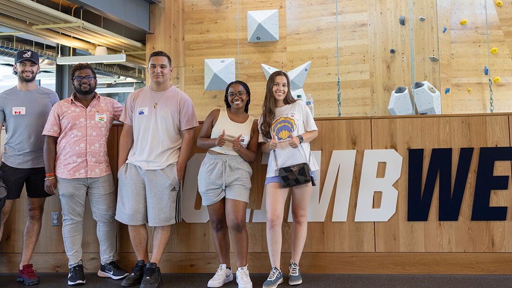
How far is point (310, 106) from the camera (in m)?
5.22
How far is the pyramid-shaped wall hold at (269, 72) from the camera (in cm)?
646.5
